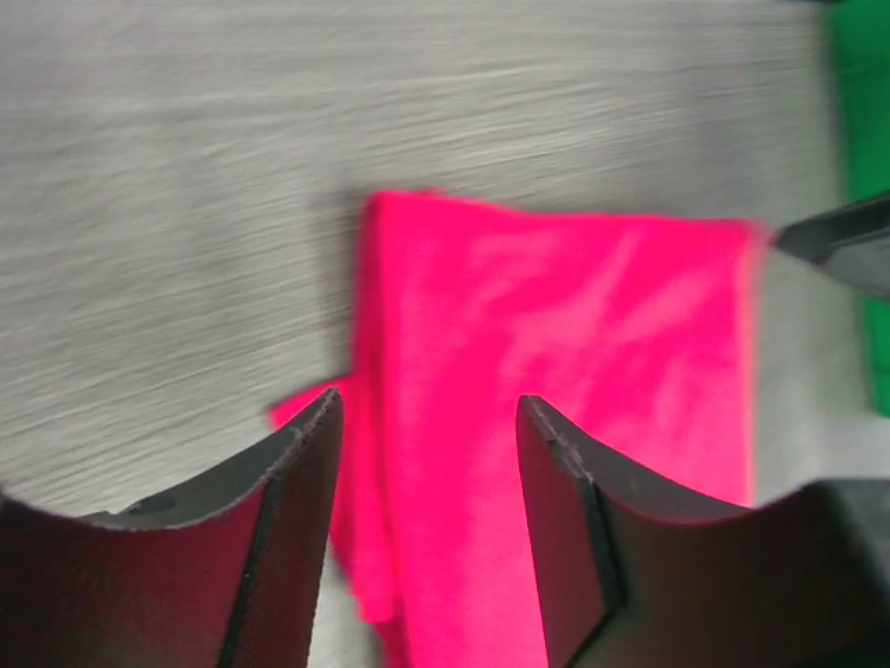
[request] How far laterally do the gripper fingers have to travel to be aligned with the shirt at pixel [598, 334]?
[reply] right by 75 millimetres
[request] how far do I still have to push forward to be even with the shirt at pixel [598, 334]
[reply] about 82 millimetres
